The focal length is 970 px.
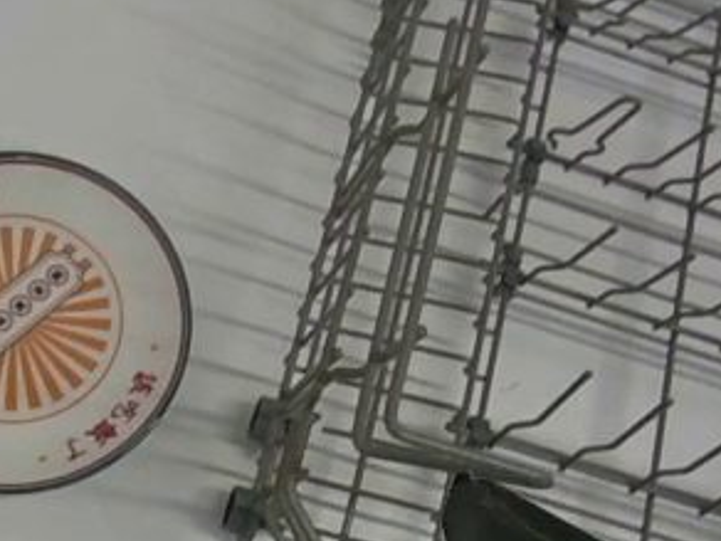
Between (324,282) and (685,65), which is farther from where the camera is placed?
(685,65)

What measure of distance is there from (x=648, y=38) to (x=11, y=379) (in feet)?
1.55

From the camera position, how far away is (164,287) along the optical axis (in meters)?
0.55

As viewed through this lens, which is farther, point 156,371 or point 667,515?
point 667,515

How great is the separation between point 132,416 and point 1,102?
21.3 cm

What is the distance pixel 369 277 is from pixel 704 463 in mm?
236

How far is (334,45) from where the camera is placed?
658 mm

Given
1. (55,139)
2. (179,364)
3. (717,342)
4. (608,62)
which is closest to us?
(179,364)

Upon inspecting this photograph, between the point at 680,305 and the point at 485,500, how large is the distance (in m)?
0.55

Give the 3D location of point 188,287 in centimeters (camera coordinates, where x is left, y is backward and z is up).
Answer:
(10.2, -57.0, -1.0)

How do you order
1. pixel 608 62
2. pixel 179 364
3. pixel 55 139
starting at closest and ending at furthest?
1. pixel 179 364
2. pixel 55 139
3. pixel 608 62

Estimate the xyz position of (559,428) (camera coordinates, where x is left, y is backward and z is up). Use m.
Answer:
(-0.118, -0.601, -0.096)

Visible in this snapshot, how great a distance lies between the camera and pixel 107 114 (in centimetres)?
59.3

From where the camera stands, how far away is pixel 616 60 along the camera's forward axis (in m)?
0.71

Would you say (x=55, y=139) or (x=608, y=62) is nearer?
(x=55, y=139)

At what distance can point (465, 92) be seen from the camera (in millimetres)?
383

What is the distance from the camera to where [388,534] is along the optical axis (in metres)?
0.55

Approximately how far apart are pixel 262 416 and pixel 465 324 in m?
0.14

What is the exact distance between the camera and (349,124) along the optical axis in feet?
2.10

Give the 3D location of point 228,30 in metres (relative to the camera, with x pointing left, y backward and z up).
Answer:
(0.087, -0.638, 0.154)

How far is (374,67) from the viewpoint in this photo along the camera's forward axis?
25.64 inches

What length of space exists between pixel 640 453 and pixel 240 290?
0.26 meters

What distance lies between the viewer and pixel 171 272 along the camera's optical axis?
1.792 ft
